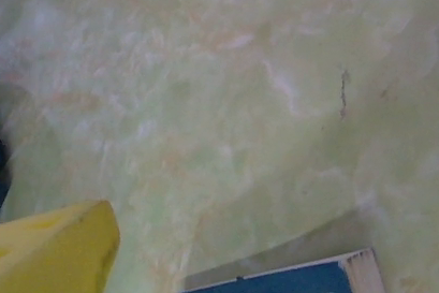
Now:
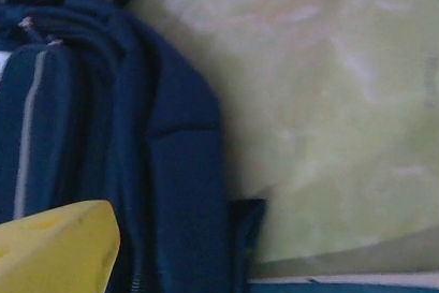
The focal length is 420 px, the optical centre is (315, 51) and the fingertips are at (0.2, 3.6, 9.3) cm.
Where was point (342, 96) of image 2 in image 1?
[272, 112]
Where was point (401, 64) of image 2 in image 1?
[320, 81]
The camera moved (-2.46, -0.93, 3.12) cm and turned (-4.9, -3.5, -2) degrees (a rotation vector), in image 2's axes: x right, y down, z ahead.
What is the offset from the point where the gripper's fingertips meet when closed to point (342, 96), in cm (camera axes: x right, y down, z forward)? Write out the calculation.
Match in image 1: (272, 112)
Lens distortion: small
Corrected for the turn = (272, 112) rotated by (4.9, 3.5, 2) degrees = (297, 74)
Shift in x = 297 - 342 = -45 px
Pixels from centre = 297 - 315 = -18 px
Depth = (focal length × move right - pixels from centre × move ahead) / shift = (420 × (-2.46) - (-18) × 3.12) / (-45) = (-1033.2 - (-56.16)) / (-45) = -977.04 / (-45) = 21.7 cm
Right of the camera = (x - centre x) × depth / focal length = (342 - 315) × 21.7 / 420 = 1.4 cm
Down from the camera = (y - centre y) × depth / focal length = (96 - 51) × 21.7 / 420 = 2.3 cm
Offset = (right, down, depth) - fingertips = (1.4, 2.3, 21.7) - (0.2, 3.6, 9.3) = (1.2, -1.3, 12.4) cm
If I closed now, would that point be between the fingertips? no
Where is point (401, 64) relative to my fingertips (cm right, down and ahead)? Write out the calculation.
Match in image 1: (320, 81)
Lens distortion: small
Corrected for the turn = (320, 81) rotated by (4.9, 3.5, 2) degrees = (345, 46)
Shift in x = 345 - 401 = -56 px
Pixels from centre = 345 - 315 = 30 px
Depth = (focal length × move right - pixels from centre × move ahead) / shift = (420 × (-2.46) - 30 × 3.12) / (-56) = (-1033.2 - 93.6) / (-56) = -1126.8 / (-56) = 20.1 cm
Right of the camera = (x - centre x) × depth / focal length = (401 - 315) × 20.1 / 420 = 4.1 cm
Down from the camera = (y - centre y) × depth / focal length = (64 - 51) × 20.1 / 420 = 0.6 cm
Offset = (right, down, depth) - fingertips = (4.1, 0.6, 20.1) - (0.2, 3.6, 9.3) = (3.9, -3.0, 10.8) cm
If I closed now, would that point be between the fingertips? no
